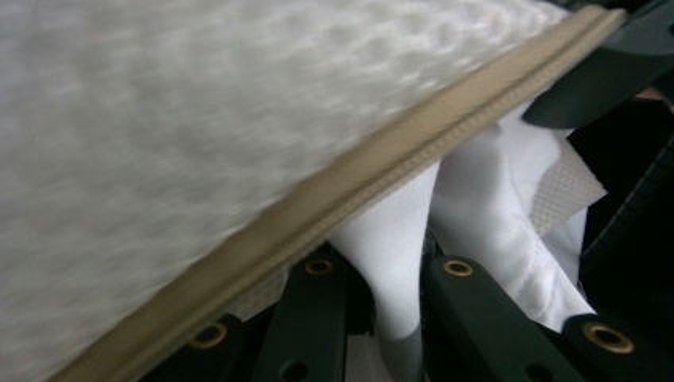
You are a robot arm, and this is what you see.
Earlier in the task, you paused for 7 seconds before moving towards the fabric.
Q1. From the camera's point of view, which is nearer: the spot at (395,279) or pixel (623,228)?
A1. the spot at (395,279)

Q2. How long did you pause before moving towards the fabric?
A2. I paused for 7 seconds.

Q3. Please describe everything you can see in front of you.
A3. A white, textured fabric with a tan trimmed edge fills the upper left of the view, very close to the camera. Below its edge are folds of smooth white cloth, next to dark gripper parts with brass-coloured rings. The area at the right is mostly dark.

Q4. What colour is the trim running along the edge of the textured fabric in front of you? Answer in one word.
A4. Tan

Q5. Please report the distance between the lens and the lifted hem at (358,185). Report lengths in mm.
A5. 59 millimetres

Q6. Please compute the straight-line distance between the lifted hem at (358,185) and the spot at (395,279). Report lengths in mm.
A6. 25 millimetres

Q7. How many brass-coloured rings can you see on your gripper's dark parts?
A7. Four brass-coloured rings

